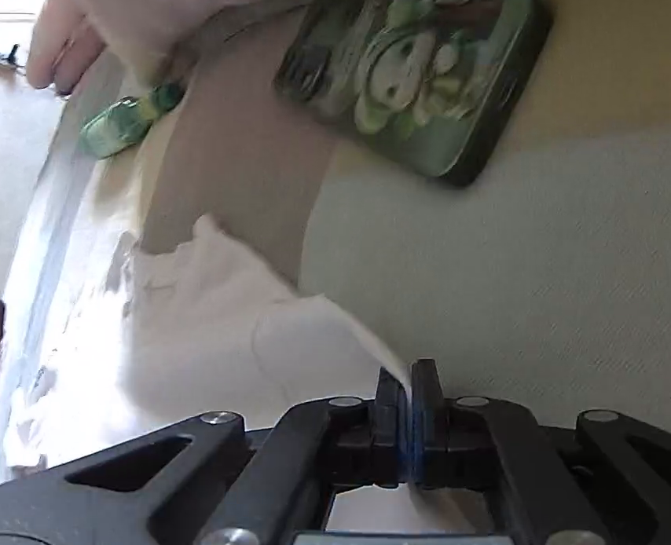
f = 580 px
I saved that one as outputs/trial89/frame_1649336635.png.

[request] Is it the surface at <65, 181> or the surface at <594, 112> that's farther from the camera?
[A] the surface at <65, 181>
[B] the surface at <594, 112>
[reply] A
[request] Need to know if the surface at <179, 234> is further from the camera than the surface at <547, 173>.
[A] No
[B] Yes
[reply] B
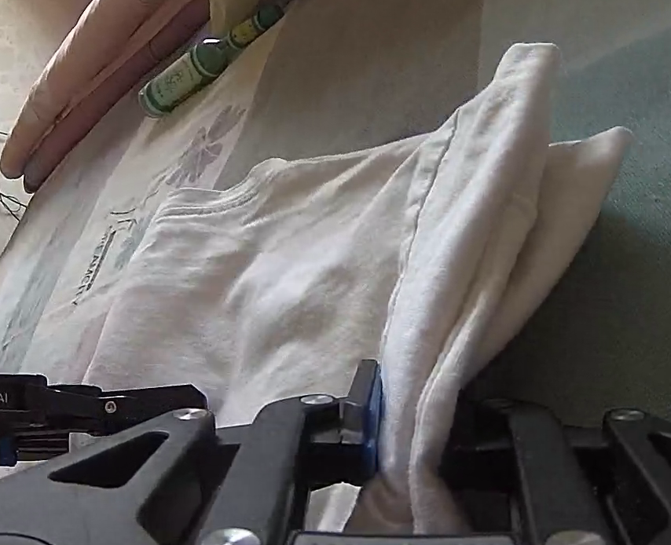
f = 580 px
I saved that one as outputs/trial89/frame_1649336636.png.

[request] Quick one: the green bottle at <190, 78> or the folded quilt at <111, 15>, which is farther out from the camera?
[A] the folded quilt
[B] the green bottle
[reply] A
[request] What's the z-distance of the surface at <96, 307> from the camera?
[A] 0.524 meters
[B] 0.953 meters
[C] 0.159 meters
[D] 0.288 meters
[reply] A
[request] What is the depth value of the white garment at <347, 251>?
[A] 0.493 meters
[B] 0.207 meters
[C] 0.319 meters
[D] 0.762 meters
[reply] B
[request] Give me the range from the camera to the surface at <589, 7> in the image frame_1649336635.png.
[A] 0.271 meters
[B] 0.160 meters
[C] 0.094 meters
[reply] B
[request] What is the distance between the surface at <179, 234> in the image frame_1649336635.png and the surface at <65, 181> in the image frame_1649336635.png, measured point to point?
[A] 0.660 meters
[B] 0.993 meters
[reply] A
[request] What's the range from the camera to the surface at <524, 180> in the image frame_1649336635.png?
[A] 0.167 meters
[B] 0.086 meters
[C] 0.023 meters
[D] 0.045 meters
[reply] A
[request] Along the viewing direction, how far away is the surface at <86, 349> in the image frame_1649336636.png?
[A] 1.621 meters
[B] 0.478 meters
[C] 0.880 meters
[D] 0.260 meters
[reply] B
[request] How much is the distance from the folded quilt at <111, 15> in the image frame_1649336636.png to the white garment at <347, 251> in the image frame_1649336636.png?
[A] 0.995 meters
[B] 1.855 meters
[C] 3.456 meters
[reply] A
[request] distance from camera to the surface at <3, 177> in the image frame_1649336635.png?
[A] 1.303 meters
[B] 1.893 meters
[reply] B
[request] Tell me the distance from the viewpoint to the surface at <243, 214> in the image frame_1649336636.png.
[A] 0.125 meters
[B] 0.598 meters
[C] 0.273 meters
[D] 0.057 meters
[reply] C
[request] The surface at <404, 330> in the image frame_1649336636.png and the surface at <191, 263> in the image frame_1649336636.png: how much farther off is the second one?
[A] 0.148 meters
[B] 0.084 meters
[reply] A
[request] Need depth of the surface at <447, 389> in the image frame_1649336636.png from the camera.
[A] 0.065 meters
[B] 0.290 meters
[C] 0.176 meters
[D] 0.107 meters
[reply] D
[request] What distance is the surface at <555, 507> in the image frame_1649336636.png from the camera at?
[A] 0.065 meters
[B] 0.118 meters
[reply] A
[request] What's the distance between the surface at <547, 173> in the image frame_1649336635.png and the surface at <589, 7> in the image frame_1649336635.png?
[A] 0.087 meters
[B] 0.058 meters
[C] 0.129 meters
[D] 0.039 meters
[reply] B
